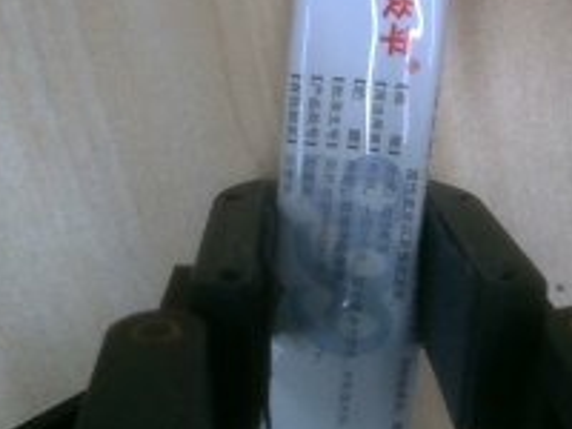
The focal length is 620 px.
**Question:** Need to know if the spot at pixel (273, 164) is further from the camera than the spot at pixel (284, 244).
**Answer:** yes

**Question:** I'm checking: the spot at pixel (7, 58) further than 200 millimeters from the camera?
**Answer:** no

**Question:** Next, the distance between the spot at pixel (81, 313) and the spot at pixel (284, 244). Tell me briefly.
**Answer:** approx 55 millimeters

